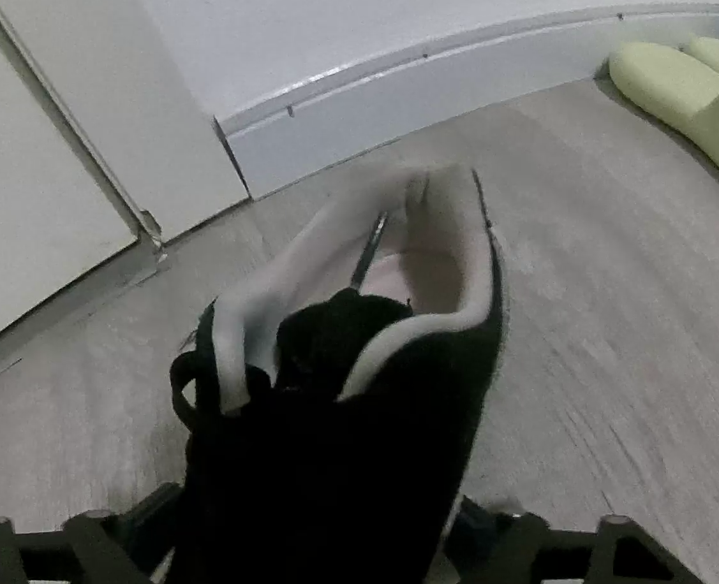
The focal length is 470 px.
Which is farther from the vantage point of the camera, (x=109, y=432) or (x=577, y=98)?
(x=577, y=98)

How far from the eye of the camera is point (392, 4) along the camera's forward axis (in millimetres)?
205

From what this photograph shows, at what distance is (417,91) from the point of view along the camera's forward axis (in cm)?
24.2

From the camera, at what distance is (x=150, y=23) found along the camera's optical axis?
157 mm

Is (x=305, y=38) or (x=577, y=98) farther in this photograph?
(x=577, y=98)

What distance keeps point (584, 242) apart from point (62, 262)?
0.992 feet

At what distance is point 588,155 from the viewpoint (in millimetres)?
320

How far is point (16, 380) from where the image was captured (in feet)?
0.81

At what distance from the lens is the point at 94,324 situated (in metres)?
0.25

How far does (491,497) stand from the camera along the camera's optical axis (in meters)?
0.19

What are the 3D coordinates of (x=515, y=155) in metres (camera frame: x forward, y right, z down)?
(0.297, 0.104, -0.093)

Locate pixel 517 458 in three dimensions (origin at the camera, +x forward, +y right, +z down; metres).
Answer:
(0.203, 0.075, 0.075)

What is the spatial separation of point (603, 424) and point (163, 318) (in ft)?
0.80

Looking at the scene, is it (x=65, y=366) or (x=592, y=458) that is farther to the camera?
(x=65, y=366)

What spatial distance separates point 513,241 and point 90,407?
11.71 inches

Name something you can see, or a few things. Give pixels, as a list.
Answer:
- black sneaker [339,424]

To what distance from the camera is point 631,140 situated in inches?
12.84

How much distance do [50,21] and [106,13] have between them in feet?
0.08
